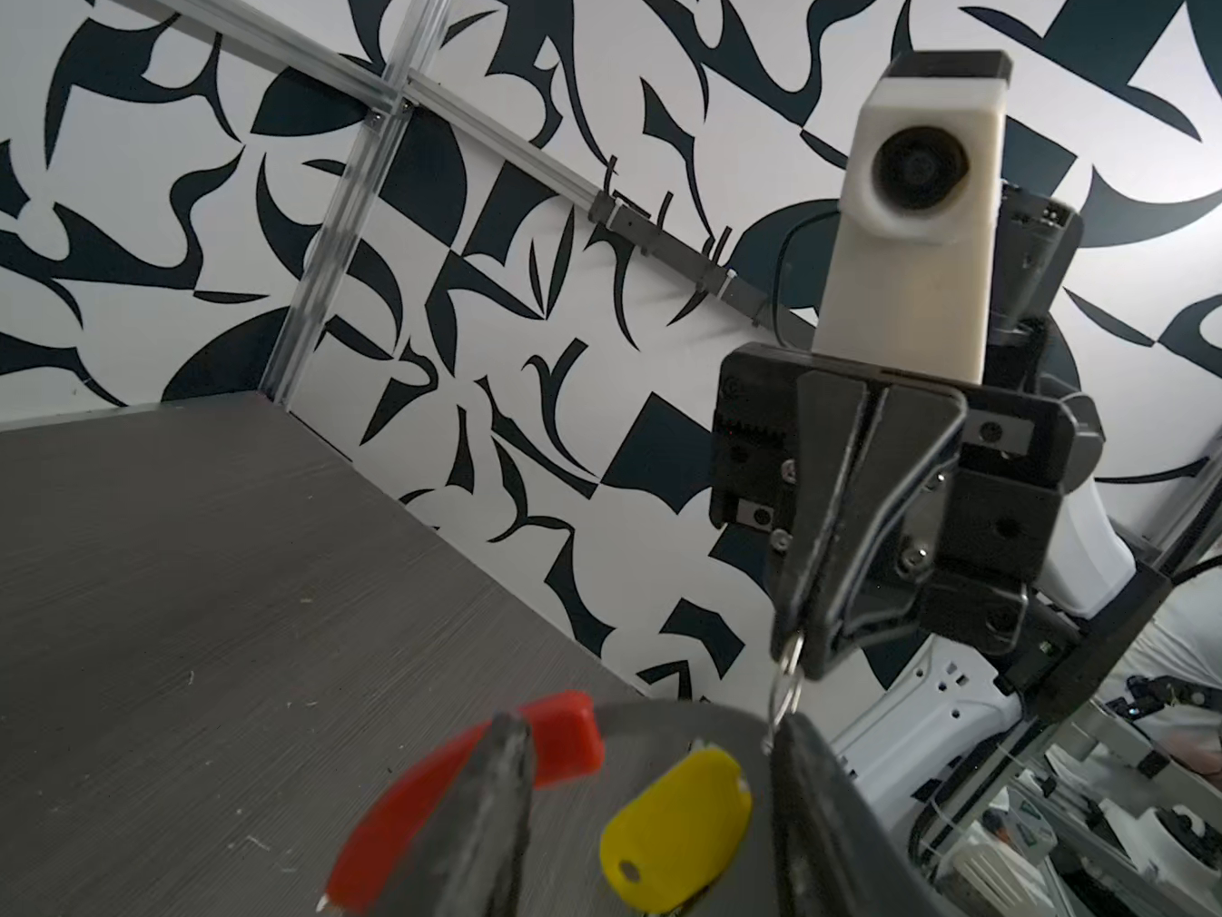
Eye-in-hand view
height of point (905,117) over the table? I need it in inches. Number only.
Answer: 19.6
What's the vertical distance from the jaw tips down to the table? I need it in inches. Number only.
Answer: 15.1
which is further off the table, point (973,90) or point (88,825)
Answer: point (973,90)
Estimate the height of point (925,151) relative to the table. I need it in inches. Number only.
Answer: 19.5
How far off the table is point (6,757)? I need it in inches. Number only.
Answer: 0.0
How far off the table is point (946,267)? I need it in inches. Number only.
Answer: 18.9
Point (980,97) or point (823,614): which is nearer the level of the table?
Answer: point (823,614)
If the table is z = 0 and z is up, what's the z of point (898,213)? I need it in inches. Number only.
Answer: 19.0
